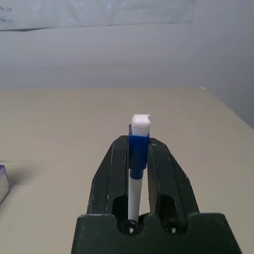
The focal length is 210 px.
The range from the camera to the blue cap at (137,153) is 5 inches.
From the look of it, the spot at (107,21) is 47 inches from the camera.
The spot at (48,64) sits 52 inches from the camera.
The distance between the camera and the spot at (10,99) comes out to 35 inches.
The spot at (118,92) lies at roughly 38 inches from the camera.
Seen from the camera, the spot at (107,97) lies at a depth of 35 inches.
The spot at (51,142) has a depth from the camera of 22 inches.
